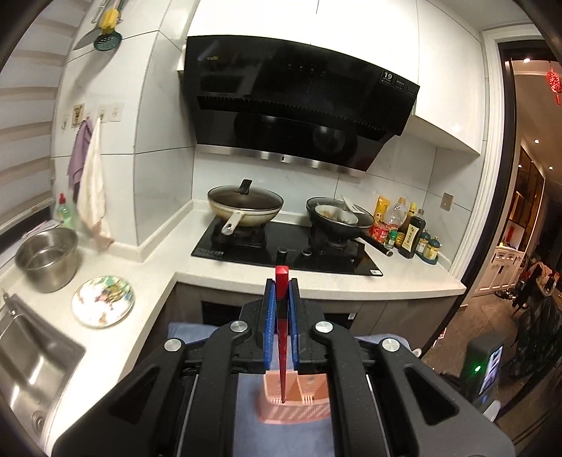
I'm trying to tell which is farther from the camera, the spot at (186, 227) or the spot at (169, 178).
the spot at (186, 227)
Camera-wise, the spot at (158, 99) or the spot at (373, 212), which is closer?
the spot at (158, 99)
What's the straight distance from the spot at (186, 227) over to the spot at (463, 176) (inches)?
58.6 inches
What is the distance between the camera and the spot at (463, 176) (inches)?
34.2 inches
